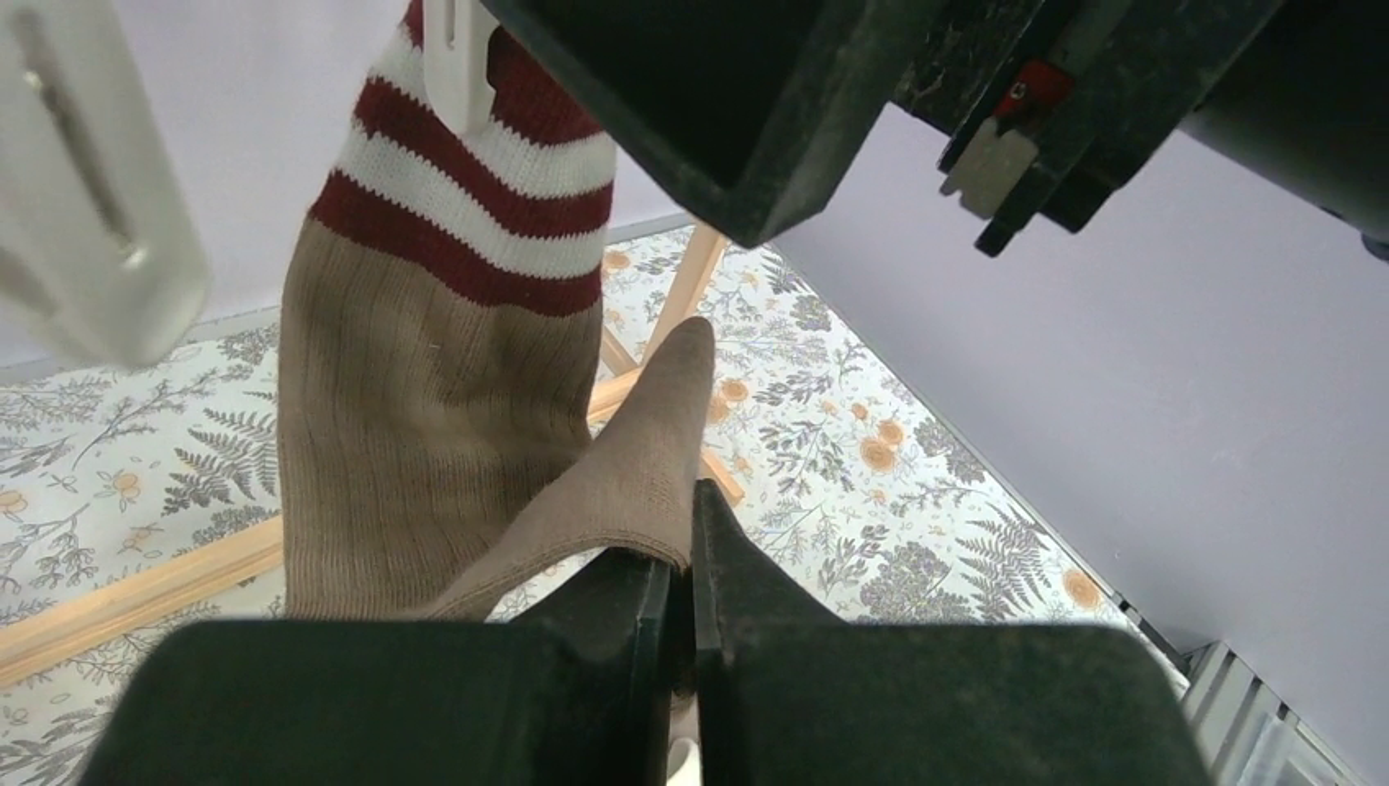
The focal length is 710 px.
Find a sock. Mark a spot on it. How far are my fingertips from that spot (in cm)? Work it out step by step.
Where the fingertips would meet: pixel (687, 489), depth ≈ 14.9 cm
Sock: pixel (441, 328), depth ≈ 15.2 cm
Ahead = object depth - fingertip depth = 15.2 - 14.9 = 0.3 cm
Right of the fingertips ≈ -5.3 cm
Down from the fingertips ≈ -3.4 cm
Distance = √(ahead² + right² + down²) = √(0.3² + (-5.3)² + (-3.4)²) = 6.3 cm
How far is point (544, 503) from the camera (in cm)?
11.8
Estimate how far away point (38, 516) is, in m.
0.443
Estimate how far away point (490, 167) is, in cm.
13.7
